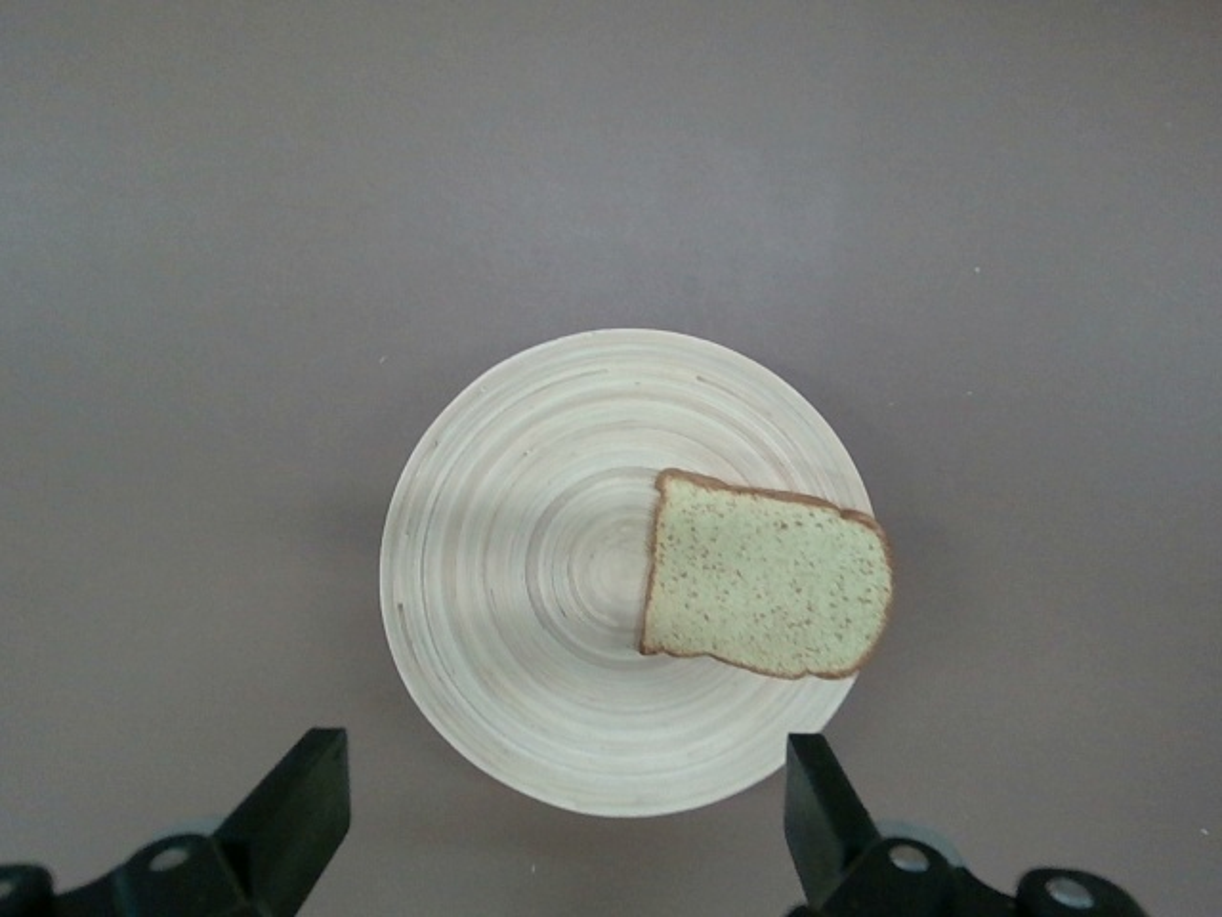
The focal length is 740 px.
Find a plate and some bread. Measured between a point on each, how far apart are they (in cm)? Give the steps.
Plate: pixel (520, 520), depth: about 46.4 cm
Bread: pixel (770, 581), depth: about 43.6 cm
Offset across the image: about 15.5 cm
Depth offset = 46.4 - 43.6 = 2.8 cm
Straight-line distance = sqrt(offset across the image^2 + depth offset^2) = sqrt(15.5^2 + 2.8^2) = 15.8 cm
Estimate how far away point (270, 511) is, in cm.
47.7
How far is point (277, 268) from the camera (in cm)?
45.4
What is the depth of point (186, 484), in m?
0.474
